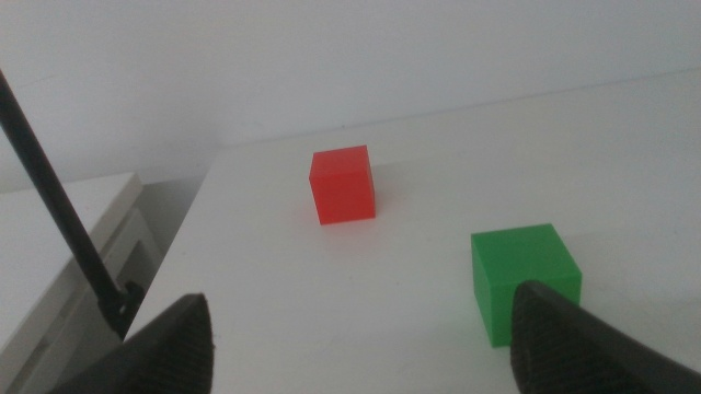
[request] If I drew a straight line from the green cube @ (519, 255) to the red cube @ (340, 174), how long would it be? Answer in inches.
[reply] 6.7in
